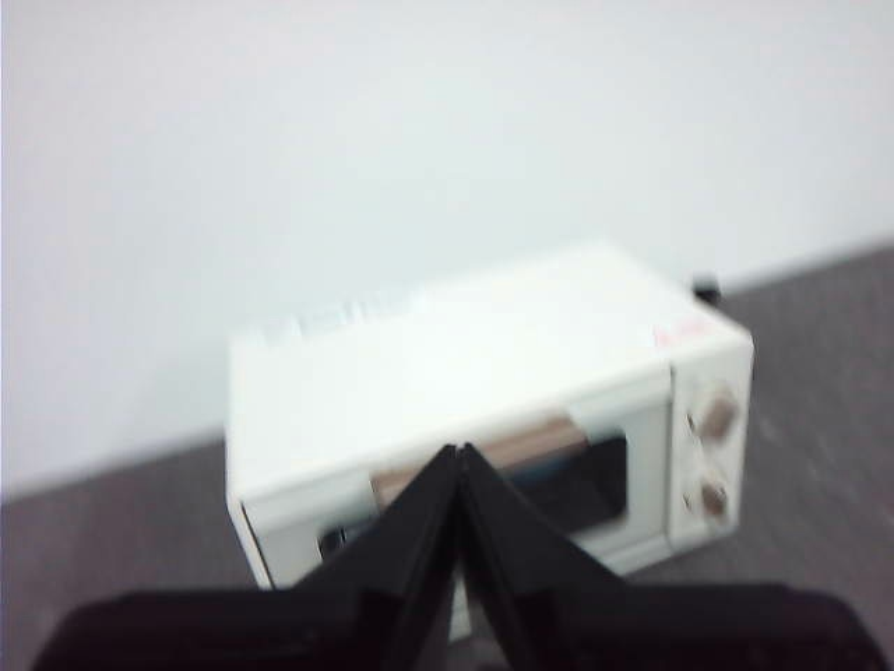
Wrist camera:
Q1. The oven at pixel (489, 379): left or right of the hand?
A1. Right.

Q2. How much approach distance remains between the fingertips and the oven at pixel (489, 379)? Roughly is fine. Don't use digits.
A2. Twelve inches.

